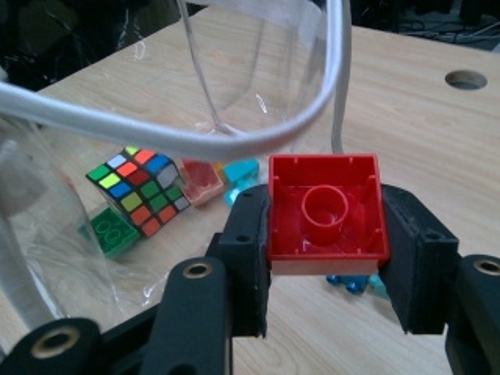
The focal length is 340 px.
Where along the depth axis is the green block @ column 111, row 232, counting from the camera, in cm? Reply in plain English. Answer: The range from the camera to the green block @ column 111, row 232 is 28.6 cm.
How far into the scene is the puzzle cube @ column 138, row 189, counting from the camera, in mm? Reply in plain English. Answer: From the lens, the puzzle cube @ column 138, row 189 is about 276 mm away.
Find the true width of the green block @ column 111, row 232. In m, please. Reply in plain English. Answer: The green block @ column 111, row 232 is roughly 0.026 m across.
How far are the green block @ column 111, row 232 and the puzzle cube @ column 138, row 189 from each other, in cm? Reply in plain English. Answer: Taking depth into account, the green block @ column 111, row 232 and the puzzle cube @ column 138, row 189 are 4.6 cm apart.
